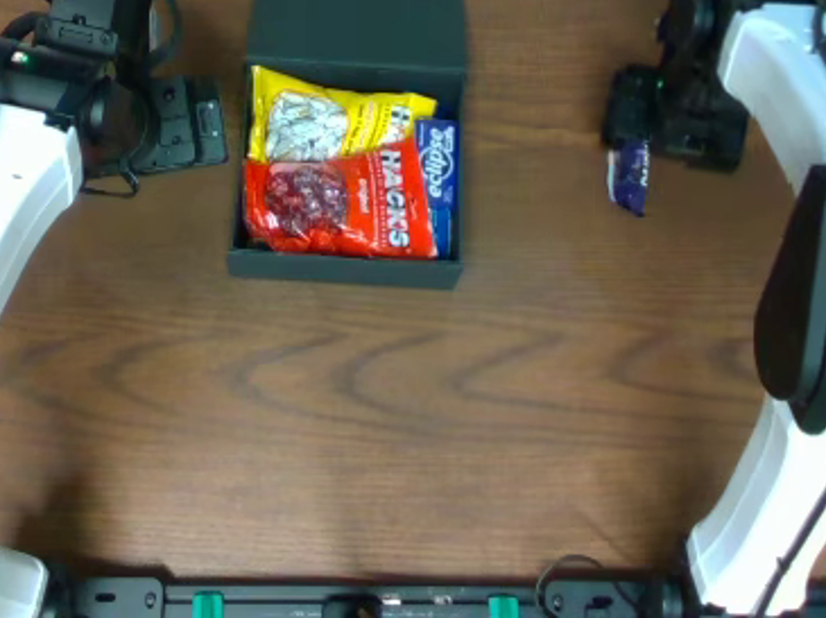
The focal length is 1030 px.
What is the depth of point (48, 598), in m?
0.696
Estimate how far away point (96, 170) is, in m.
0.739
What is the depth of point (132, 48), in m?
0.646
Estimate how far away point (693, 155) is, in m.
0.836
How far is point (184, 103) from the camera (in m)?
0.732
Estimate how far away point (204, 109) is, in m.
0.751
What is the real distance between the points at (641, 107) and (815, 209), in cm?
35.3
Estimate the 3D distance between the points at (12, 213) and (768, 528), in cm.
46.3
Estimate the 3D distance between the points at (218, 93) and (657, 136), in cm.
35.7
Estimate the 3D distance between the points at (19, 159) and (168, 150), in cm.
21.9
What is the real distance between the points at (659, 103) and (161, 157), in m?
0.389
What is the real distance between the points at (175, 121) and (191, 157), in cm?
2.8
